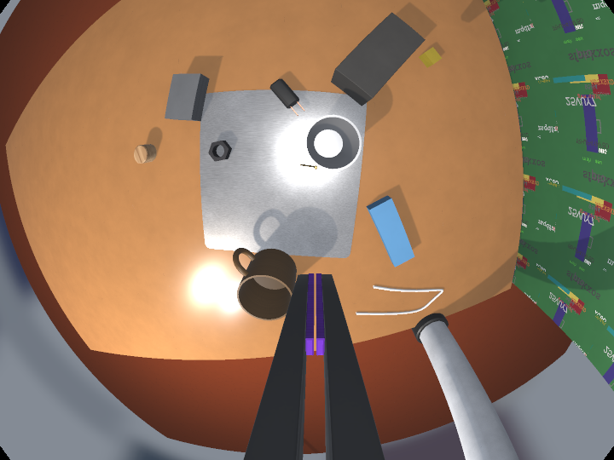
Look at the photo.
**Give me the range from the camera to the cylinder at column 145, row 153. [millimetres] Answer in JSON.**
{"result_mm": 327}

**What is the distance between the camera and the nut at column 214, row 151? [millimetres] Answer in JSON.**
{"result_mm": 351}

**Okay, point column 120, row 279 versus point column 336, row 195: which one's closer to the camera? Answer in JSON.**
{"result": "point column 336, row 195"}

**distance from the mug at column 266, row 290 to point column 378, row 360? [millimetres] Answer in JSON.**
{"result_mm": 1741}

